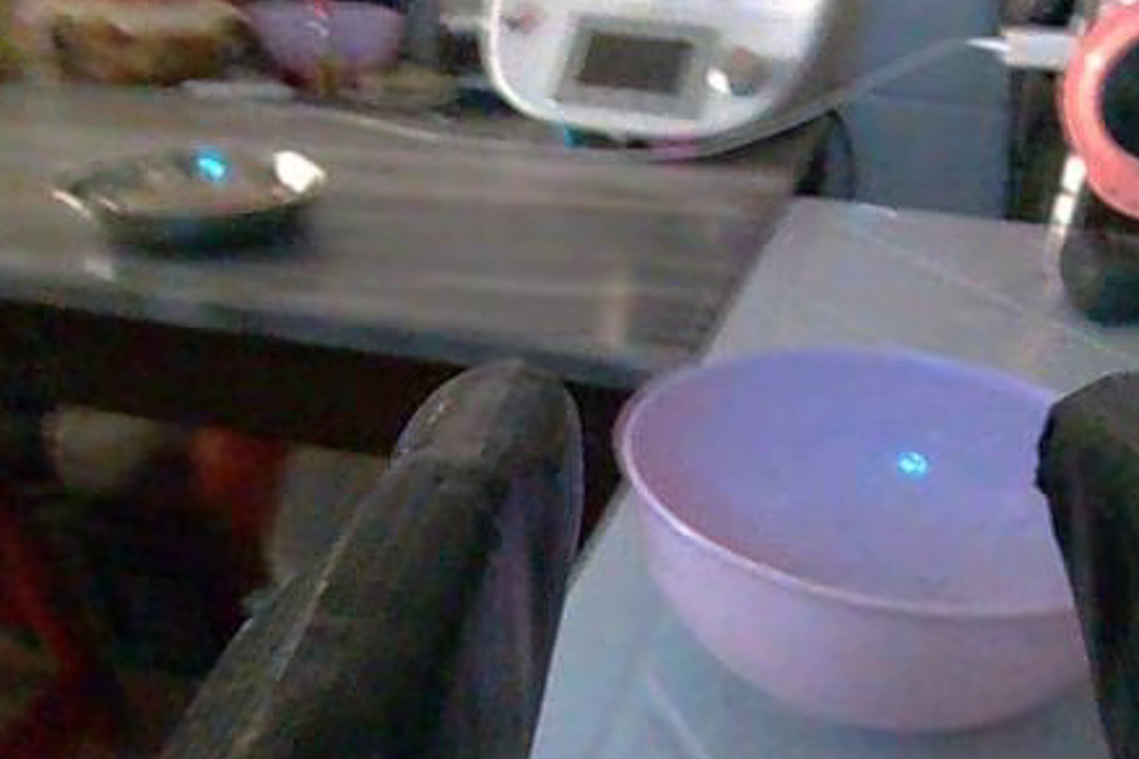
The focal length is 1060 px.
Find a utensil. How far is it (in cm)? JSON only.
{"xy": [154, 201], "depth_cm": 59.1}
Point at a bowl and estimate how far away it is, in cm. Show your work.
Position in the image: (310, 37)
Endpoints: (261, 42), (401, 42)
Span in pixels = 401 - 261 = 140 px
Real span ≈ 11.9 cm
Distance from the camera = focal length · real span / span in pixels = 1060 · 11.9 / 140 = 90.1 cm
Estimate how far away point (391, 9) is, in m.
1.003
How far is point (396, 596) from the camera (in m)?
0.064
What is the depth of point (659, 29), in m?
0.817
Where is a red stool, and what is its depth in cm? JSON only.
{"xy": [22, 575], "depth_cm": 94.8}
